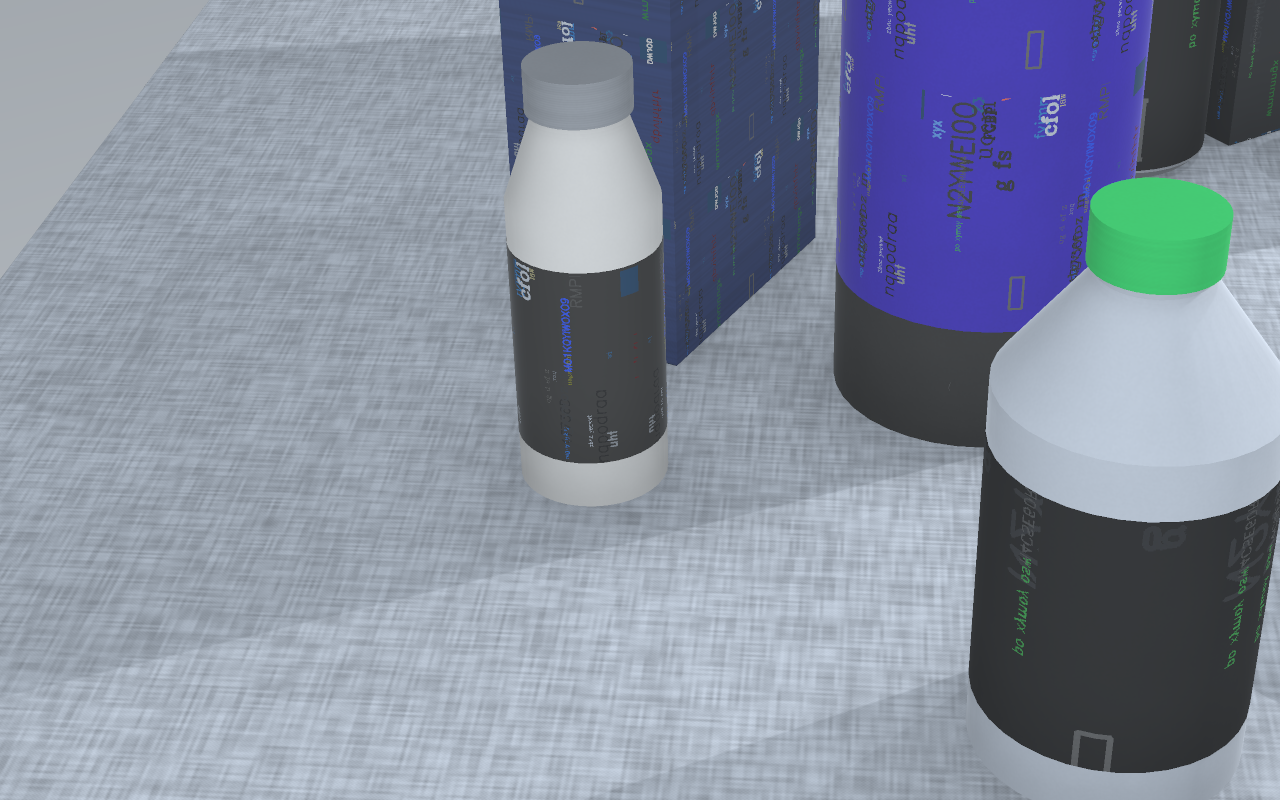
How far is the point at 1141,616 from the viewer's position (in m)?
0.473

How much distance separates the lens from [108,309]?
731mm

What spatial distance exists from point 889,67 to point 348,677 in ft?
0.732

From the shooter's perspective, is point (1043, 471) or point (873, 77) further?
point (873, 77)

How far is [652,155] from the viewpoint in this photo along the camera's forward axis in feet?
2.141

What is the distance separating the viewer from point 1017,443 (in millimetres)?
471

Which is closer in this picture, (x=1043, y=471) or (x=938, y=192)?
(x=1043, y=471)

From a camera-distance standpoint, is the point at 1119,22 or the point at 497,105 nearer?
the point at 1119,22

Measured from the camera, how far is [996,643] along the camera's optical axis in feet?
1.647

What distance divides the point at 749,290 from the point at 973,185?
0.452ft

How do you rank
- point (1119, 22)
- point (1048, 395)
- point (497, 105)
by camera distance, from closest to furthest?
point (1048, 395), point (1119, 22), point (497, 105)

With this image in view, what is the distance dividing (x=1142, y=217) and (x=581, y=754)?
7.53 inches

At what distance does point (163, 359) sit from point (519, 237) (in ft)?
0.564

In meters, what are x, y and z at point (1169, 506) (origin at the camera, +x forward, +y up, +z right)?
(0.458, -0.023, 0.113)

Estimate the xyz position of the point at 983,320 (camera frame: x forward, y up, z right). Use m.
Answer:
(0.621, 0.023, 0.100)

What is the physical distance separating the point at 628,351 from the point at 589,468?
0.039 m

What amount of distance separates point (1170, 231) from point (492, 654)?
0.216 meters

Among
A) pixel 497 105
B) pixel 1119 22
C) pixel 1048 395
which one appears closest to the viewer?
pixel 1048 395

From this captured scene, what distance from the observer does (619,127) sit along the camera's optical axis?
1.885 feet

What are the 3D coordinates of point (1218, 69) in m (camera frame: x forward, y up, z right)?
(0.809, 0.125, 0.219)

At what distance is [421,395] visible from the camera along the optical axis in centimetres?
67.8

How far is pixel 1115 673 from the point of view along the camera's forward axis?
1.584 ft

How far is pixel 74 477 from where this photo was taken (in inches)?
25.31
